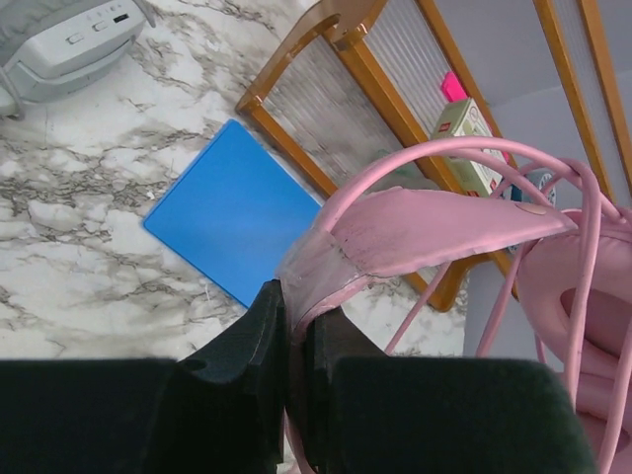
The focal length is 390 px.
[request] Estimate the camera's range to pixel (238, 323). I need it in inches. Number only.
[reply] 3.9
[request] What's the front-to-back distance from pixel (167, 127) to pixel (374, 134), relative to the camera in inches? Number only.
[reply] 7.9
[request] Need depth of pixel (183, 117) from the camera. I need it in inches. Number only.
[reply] 16.0
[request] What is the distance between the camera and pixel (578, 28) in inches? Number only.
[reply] 14.2
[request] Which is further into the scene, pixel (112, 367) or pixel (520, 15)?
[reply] pixel (520, 15)
